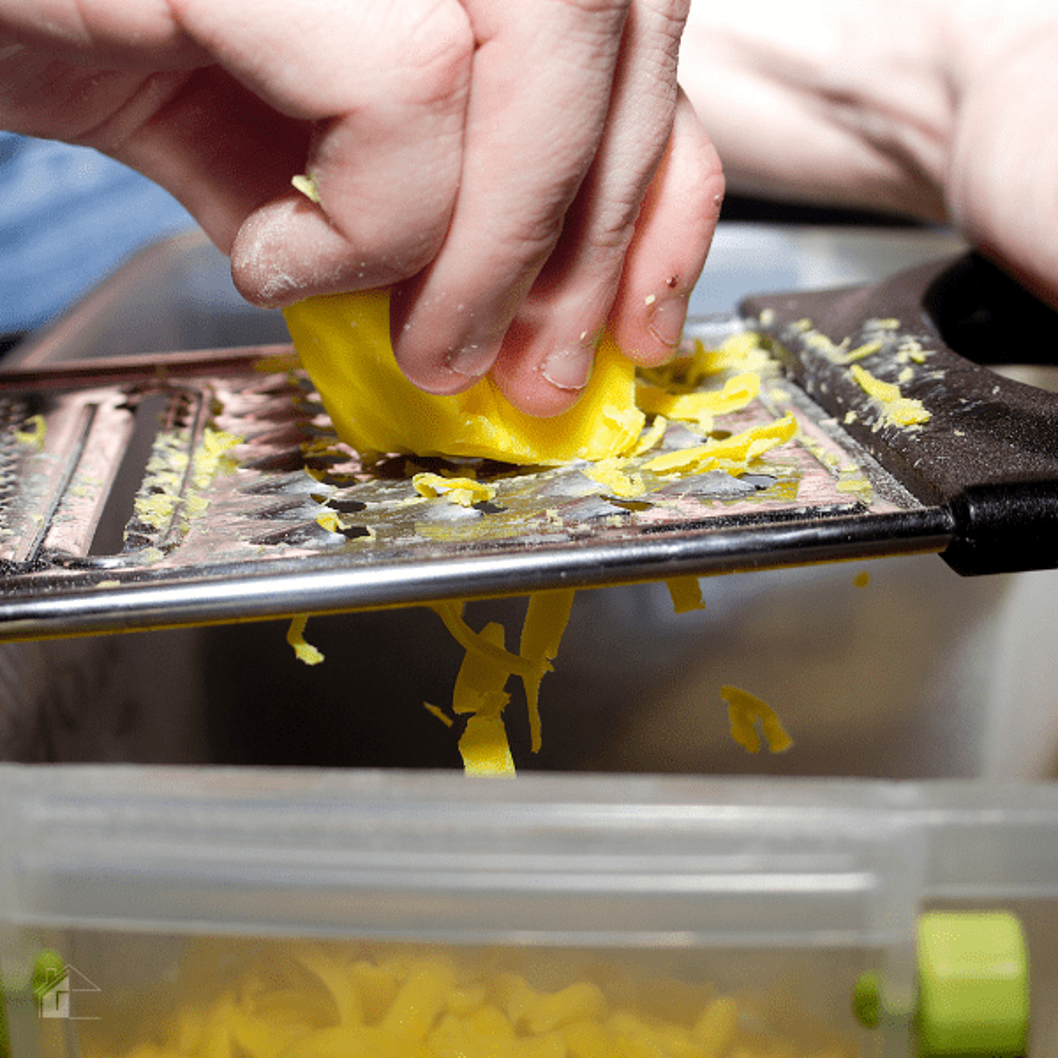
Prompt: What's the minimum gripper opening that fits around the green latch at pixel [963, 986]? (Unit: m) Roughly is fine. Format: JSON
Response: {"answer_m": 0.03}

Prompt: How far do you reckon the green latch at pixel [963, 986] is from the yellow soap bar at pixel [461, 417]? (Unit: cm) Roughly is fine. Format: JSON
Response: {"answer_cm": 15}

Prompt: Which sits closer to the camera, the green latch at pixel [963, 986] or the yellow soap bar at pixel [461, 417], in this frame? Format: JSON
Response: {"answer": "green latch"}

